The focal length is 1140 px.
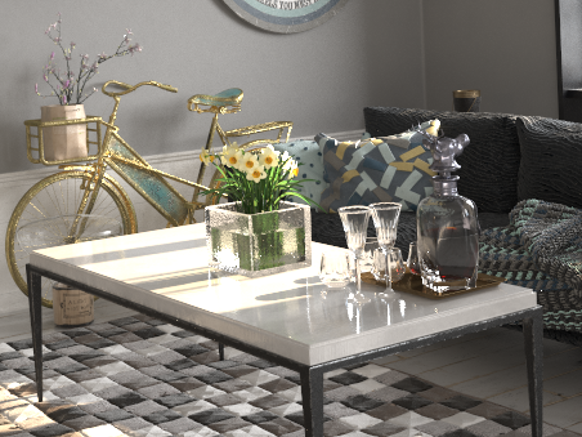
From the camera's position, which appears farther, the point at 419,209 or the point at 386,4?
the point at 386,4

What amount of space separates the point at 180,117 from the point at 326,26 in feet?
3.26

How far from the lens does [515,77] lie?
5782 millimetres

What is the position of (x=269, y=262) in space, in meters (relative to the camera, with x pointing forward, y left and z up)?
(3.14, 0.06, -0.12)

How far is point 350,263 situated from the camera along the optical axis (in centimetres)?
327

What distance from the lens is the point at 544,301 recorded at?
355 cm

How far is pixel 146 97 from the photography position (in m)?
5.26

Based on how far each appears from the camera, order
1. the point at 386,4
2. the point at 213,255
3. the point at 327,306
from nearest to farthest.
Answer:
1. the point at 327,306
2. the point at 213,255
3. the point at 386,4

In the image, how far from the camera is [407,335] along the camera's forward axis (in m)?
2.66

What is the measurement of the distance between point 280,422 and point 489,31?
304cm

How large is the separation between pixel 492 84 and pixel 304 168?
1538 millimetres

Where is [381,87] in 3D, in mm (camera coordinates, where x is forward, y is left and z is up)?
(6128, -489, 705)

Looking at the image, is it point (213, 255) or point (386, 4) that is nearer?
point (213, 255)

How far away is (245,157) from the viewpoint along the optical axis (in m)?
3.06

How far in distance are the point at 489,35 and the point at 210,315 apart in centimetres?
351

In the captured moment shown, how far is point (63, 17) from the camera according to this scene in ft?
16.2

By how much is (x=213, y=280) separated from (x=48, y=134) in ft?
6.24

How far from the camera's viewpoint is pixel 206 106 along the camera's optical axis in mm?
5467

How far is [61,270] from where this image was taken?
3442 millimetres

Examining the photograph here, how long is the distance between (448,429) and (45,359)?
156 centimetres

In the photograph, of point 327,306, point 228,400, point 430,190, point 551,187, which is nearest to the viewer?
point 327,306

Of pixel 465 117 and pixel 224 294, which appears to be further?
pixel 465 117

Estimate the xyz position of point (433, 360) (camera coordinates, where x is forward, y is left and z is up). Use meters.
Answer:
(4.09, -0.49, -0.48)
